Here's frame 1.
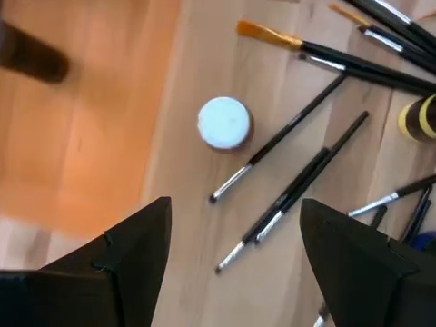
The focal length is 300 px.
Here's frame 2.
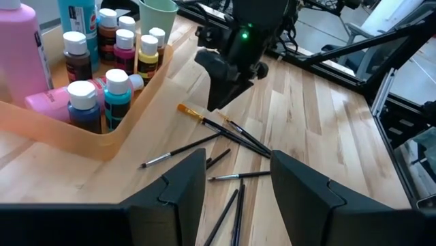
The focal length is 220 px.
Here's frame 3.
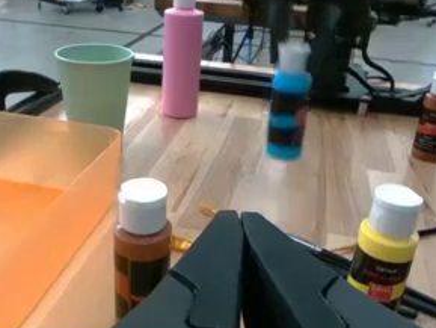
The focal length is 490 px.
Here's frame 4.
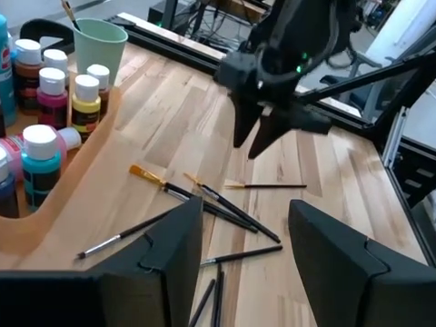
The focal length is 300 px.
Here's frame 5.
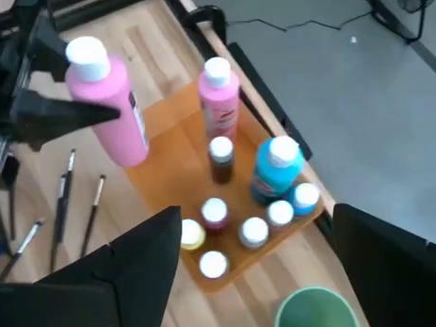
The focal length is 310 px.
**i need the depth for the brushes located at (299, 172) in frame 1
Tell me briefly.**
Its depth is about 24.6 cm.

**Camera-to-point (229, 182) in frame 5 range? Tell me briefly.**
Roughly 45.5 cm.

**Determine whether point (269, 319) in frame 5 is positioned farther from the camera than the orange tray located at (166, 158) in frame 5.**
no

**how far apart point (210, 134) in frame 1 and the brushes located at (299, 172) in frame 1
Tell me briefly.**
About 11.9 cm, straight-line.

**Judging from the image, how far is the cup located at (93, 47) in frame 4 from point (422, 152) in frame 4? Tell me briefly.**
My estimate is 82.7 cm.

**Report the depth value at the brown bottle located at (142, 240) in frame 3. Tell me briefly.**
Estimated at 26.5 cm.

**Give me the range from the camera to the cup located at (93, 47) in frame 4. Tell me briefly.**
44.5 cm, roughly.

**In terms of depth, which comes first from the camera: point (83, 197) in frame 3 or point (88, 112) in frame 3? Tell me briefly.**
That's point (83, 197) in frame 3.

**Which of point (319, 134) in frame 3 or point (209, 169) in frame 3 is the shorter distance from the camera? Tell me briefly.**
Point (209, 169) in frame 3, I think.

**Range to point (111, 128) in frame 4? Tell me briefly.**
Roughly 43.6 cm from the viewpoint.

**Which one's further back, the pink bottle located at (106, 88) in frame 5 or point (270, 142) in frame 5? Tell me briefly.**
Point (270, 142) in frame 5 lies farther out.

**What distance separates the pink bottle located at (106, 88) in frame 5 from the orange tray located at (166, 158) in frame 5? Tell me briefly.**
Roughly 23.0 cm in a straight line.

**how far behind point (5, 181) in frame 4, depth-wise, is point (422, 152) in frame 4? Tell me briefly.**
Point (422, 152) in frame 4 is farther by 53.6 cm.

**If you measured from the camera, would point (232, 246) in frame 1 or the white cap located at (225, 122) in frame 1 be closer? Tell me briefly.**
The white cap located at (225, 122) in frame 1 is closer.

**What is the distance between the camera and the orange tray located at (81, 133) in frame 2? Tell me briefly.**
The orange tray located at (81, 133) in frame 2 sits about 25.2 cm away.

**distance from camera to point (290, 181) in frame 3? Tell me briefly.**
Its depth is about 46.8 cm.

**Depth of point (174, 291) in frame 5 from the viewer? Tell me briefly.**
It's 40.5 cm away.

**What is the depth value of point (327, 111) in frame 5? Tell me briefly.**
It's 144.1 cm away.

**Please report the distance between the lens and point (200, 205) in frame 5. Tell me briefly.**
That's 44.5 cm.

